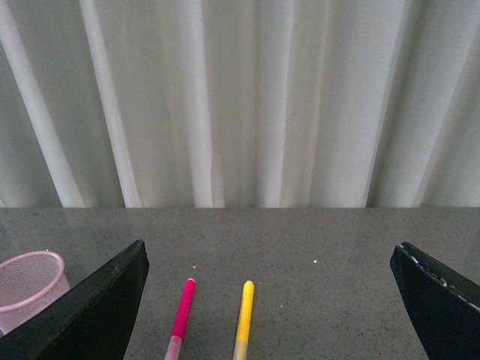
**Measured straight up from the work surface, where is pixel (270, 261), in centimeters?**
0.0

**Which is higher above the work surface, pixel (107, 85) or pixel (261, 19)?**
pixel (261, 19)

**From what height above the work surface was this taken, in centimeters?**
35.5

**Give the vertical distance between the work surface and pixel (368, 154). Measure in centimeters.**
12.8

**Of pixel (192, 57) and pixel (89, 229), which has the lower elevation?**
pixel (89, 229)

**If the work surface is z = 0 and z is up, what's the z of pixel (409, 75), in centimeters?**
26.9

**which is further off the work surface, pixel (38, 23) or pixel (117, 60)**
pixel (38, 23)

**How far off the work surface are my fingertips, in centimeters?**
28.7

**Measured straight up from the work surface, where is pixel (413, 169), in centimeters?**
9.3

